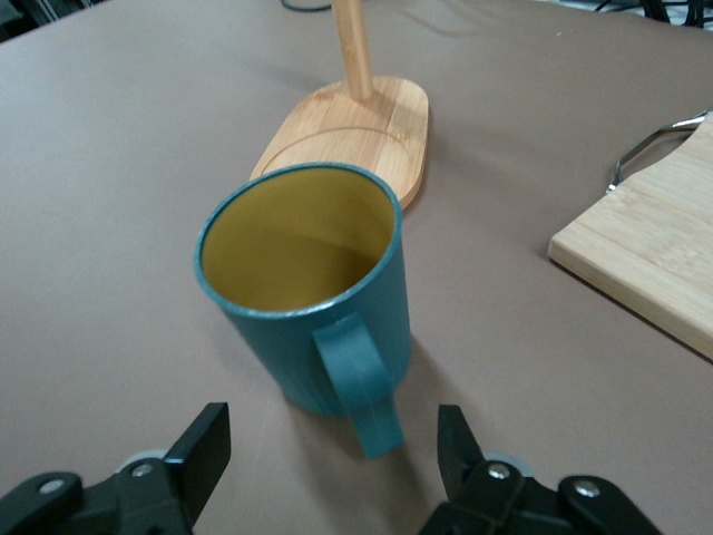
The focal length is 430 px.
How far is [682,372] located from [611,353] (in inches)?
1.19

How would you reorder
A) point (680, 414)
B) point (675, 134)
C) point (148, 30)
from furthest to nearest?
point (148, 30) → point (675, 134) → point (680, 414)

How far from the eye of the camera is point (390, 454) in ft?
0.659

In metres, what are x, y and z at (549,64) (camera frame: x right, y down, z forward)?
(0.181, -0.199, 0.410)

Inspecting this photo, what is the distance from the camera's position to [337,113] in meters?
0.392

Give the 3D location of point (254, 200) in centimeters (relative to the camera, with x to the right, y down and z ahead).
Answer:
(-4.7, -3.2, 19.2)

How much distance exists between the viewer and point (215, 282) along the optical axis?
0.556 ft

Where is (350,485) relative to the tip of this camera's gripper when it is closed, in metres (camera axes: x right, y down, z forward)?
(0.006, 0.034, 0.030)

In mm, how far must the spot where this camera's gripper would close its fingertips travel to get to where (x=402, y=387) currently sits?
66

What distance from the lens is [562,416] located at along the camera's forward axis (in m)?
0.199

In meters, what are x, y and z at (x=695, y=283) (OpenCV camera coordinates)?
(0.167, 0.006, 0.213)

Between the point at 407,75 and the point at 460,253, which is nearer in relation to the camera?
the point at 460,253

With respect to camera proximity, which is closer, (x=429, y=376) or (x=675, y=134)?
(x=429, y=376)

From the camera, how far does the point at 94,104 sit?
52.8 cm

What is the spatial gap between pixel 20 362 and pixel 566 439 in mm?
322

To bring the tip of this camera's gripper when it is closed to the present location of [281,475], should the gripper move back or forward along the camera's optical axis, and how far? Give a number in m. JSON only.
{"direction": "forward", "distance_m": 0.038}

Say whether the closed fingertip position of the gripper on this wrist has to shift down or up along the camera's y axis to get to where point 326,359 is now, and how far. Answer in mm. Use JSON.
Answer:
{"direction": "up", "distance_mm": 34}

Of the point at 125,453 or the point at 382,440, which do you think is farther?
the point at 125,453

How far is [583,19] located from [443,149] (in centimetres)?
26.6

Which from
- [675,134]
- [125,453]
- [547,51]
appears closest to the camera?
[125,453]

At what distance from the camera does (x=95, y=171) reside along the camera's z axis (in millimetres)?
420

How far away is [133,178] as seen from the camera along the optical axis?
1.309 ft

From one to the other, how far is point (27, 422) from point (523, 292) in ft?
0.961

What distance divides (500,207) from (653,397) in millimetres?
146

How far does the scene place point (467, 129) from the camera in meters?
0.361

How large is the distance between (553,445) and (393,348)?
0.084 m

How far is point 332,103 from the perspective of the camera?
1.326ft
